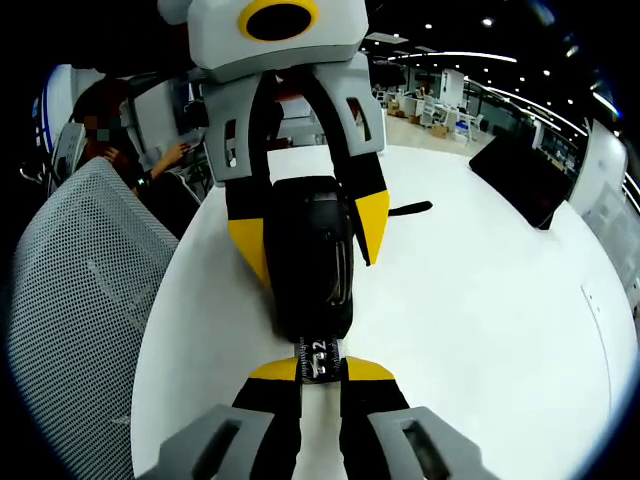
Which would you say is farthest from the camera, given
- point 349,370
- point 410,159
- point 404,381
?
point 410,159

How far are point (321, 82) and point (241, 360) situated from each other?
0.585ft

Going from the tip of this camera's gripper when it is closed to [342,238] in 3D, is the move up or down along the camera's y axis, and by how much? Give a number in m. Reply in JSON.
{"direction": "up", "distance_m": 0.068}

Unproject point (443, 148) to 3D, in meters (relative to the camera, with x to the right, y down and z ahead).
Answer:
(1.810, -1.570, 2.508)

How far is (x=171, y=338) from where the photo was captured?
0.134m

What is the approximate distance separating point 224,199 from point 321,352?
254 mm

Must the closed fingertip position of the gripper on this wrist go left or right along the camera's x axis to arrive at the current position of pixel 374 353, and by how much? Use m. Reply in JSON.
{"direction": "right", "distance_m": 0.031}

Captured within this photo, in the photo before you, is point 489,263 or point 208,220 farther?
point 208,220

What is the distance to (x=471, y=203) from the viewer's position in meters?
0.252

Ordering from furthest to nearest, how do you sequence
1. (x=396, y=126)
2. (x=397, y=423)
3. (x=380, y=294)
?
(x=396, y=126) → (x=380, y=294) → (x=397, y=423)

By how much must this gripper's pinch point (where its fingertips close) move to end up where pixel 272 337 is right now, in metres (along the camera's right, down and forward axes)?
(-0.040, -0.002, 0.015)

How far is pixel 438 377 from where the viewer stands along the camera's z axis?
0.111m

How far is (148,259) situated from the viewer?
0.192 metres

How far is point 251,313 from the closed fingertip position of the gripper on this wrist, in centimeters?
6.7

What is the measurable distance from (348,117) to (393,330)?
0.140 metres

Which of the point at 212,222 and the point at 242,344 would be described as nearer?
the point at 242,344

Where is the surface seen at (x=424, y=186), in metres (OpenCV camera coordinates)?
(0.154, -0.101, 0.283)

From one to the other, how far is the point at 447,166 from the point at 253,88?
39.9cm

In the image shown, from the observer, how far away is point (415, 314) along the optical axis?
0.485 ft

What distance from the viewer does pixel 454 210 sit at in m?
0.239

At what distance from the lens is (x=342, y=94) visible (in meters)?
0.087

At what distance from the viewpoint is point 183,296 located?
16.3 centimetres

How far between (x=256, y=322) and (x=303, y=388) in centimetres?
6.0

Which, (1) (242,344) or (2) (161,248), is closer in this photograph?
(1) (242,344)

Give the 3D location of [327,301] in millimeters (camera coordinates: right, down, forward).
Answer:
(3, 24, 106)

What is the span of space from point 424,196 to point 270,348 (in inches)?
10.33

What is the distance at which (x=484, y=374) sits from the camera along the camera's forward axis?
0.341 feet
